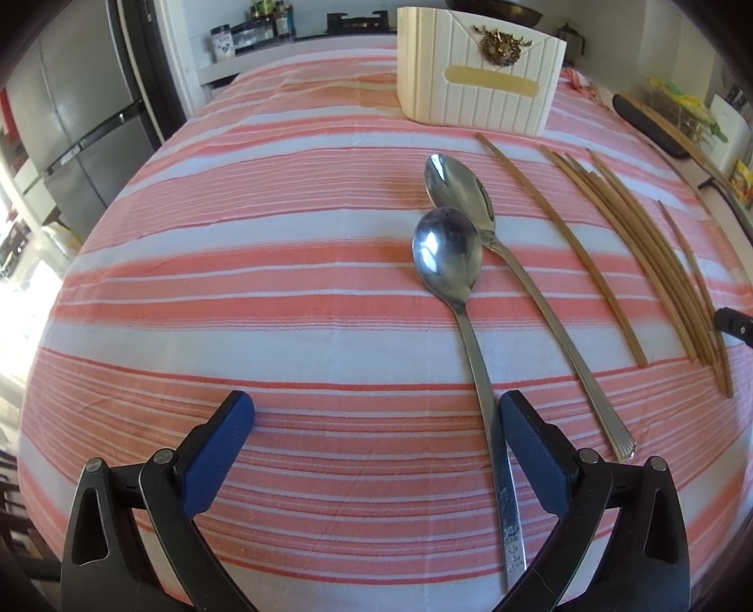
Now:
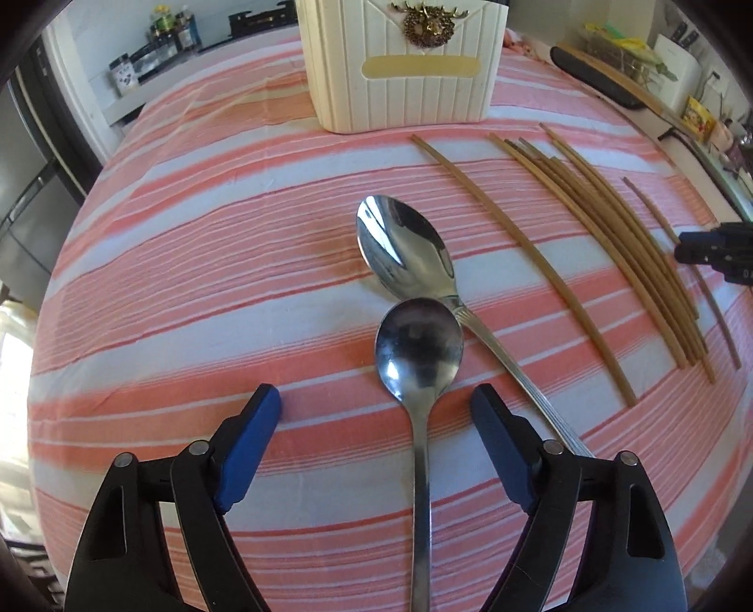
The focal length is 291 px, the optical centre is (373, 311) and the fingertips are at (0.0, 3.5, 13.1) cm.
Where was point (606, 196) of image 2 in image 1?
[635, 211]
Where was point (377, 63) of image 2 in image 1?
[456, 70]
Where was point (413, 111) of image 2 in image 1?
[481, 116]
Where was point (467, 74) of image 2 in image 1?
[528, 93]
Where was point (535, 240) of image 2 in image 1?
[566, 220]
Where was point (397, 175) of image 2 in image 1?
[462, 156]
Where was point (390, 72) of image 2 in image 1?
[466, 80]
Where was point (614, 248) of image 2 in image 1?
[636, 246]
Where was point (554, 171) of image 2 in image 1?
[591, 182]
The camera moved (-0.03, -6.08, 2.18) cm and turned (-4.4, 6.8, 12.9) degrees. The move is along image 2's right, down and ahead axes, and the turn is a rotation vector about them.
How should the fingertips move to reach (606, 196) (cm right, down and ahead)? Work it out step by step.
In image 1: (635, 211)
Lens distortion: too large to triangulate
Depth by eye ≈ 17.3 cm
Right of the camera ≈ 19.7 cm
Down from the camera ≈ -9.8 cm
From the fingertips = (right, down, depth) − fingertips = (19.7, -9.8, 17.3) − (0.0, 3.5, 13.1) = (19.7, -13.3, 4.2) cm
Between the fingers? no
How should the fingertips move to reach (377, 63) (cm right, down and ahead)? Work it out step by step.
In image 1: (456, 70)
Lens distortion: too large to triangulate
Depth by eye ≈ 15.1 cm
Right of the camera ≈ 0.2 cm
Down from the camera ≈ -17.7 cm
From the fingertips = (right, down, depth) − fingertips = (0.2, -17.7, 15.1) − (0.0, 3.5, 13.1) = (0.2, -21.2, 2.0) cm
Between the fingers? no
